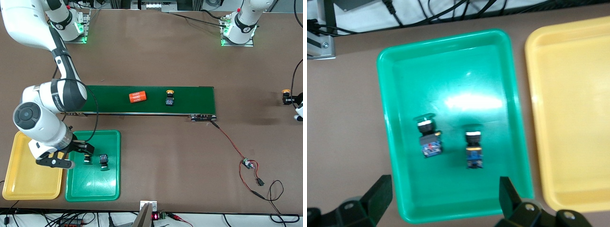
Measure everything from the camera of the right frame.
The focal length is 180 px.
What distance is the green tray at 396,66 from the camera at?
Depth: 36.5 centimetres.

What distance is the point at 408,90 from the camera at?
Depth: 36.4 centimetres.

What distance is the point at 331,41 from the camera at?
Depth: 36.9 centimetres.

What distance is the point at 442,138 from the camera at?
Depth: 36.2 centimetres.

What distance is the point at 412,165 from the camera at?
Depth: 36.4 centimetres.

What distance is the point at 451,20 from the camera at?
Depth: 36.2 centimetres.

